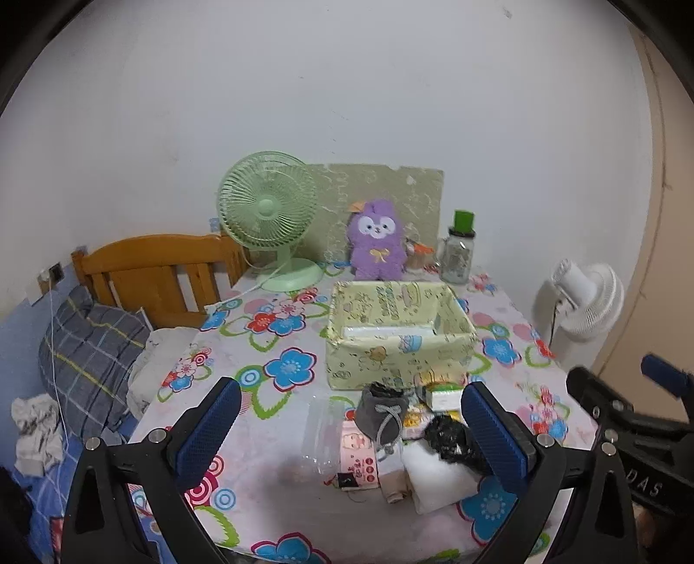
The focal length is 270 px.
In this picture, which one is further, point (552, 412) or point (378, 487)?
point (552, 412)

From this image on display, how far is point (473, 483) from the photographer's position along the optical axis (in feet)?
0.72

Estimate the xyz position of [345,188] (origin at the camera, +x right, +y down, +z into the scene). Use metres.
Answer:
(-0.011, -0.314, 0.681)

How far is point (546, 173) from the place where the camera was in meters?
0.61

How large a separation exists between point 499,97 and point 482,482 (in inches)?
34.98

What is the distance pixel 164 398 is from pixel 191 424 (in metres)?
0.38

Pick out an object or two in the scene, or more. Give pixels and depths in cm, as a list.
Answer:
- green-and-white tissue pack (443, 395): 29.3 cm
- green desk fan (269, 217): 49.6 cm
- pale yellow cartoon-print box (399, 347): 32.2 cm
- pink packet (358, 456): 27.2 cm
- purple plush (378, 247): 63.8 cm
- crumpled black bag (451, 438): 24.1 cm

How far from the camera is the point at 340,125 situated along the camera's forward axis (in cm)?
58.9

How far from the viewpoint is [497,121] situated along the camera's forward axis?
0.55 meters

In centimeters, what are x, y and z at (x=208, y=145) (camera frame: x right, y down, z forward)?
(-41.2, -46.0, 59.6)

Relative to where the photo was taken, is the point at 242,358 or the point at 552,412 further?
the point at 242,358

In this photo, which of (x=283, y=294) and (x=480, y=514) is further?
(x=283, y=294)

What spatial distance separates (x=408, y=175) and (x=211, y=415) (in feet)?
2.39

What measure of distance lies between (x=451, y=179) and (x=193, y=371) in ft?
2.52

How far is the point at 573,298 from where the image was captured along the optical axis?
631mm

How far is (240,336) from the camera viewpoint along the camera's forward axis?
47.8 cm

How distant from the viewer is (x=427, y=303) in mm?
465

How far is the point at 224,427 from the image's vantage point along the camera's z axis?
0.08 meters
